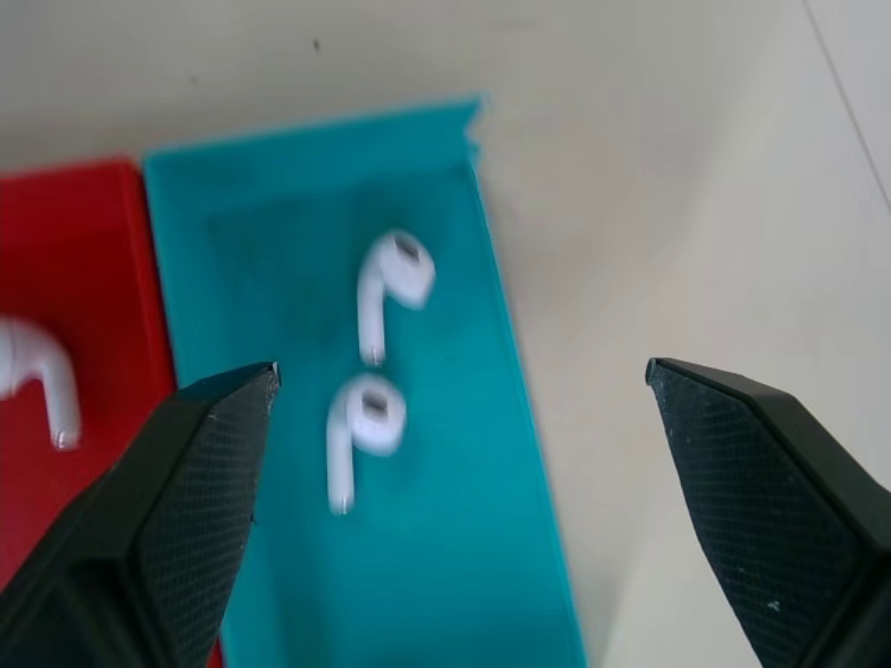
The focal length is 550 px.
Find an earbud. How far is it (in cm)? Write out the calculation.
Location: (397, 267)
Opposite edges: (362, 358), (413, 238)
Span in pixels = √((413 − 362)² + (358 − 238)²) = 130 px
Real span ≈ 4.0 cm
Distance from the camera = focal length × real span / span in pixels = 550 × 4.0 / 130 = 16.9 cm
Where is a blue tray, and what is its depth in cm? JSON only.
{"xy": [255, 279], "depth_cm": 17.6}
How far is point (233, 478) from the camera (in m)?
0.080
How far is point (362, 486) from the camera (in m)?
0.169
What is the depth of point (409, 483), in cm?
17.1
